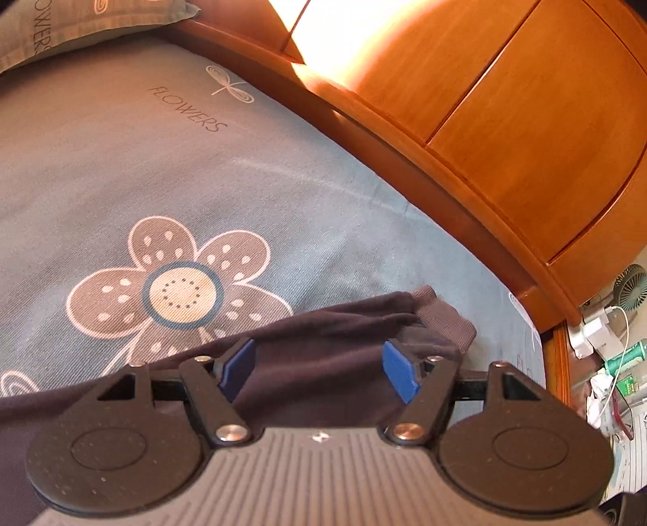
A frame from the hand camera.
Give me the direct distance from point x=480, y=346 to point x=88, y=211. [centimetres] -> It comes to 39.5 cm.
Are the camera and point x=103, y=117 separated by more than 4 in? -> Yes
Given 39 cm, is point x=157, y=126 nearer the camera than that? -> Yes
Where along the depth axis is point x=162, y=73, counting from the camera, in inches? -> Somewhere near 12.8 in.
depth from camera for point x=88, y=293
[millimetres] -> Roughly 159 mm.
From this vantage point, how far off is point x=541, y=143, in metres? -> I'd estimate 0.285 m.
